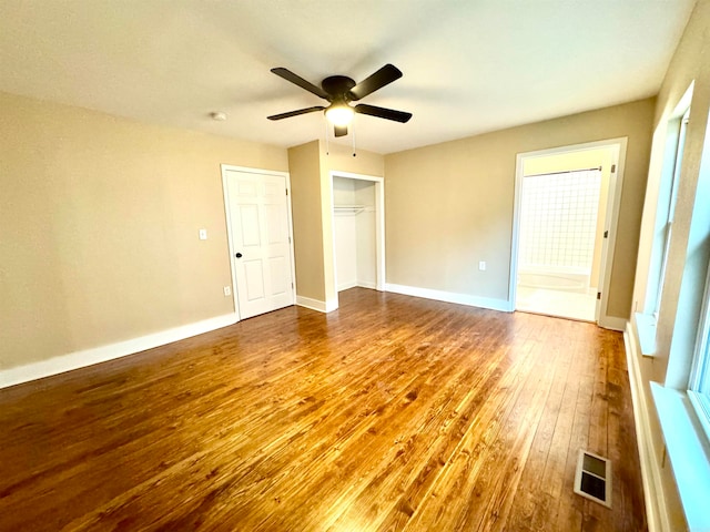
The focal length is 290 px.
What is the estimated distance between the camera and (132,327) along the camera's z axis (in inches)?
123

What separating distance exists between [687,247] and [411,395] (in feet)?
5.82

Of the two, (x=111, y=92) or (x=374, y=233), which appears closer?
(x=111, y=92)

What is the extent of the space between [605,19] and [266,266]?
13.4 ft

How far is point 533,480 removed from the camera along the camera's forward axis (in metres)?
1.49

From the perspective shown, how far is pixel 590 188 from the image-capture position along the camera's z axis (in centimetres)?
595

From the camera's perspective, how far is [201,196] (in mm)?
3541

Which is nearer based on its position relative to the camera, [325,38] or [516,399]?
[325,38]

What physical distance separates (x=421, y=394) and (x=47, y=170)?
12.3 ft

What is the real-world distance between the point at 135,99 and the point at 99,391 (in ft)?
8.27

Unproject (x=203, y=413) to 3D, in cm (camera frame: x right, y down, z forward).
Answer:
(-110, 107, 210)

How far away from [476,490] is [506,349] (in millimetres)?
1787

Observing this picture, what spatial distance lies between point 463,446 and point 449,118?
3.17m

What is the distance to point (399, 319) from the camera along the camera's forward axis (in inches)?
154

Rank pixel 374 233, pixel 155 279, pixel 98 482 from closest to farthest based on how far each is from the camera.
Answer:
1. pixel 98 482
2. pixel 155 279
3. pixel 374 233

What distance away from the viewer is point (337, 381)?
245 cm

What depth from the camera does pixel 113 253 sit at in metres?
2.96

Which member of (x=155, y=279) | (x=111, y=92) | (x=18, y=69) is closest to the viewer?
(x=18, y=69)

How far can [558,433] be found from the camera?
71.0 inches

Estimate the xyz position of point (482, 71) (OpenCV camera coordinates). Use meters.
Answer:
(0.97, -1.49, 2.22)

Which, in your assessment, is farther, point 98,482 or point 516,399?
point 516,399

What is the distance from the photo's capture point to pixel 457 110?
9.93ft

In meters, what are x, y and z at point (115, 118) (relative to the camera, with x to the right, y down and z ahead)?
(-2.37, -1.47, 2.87)
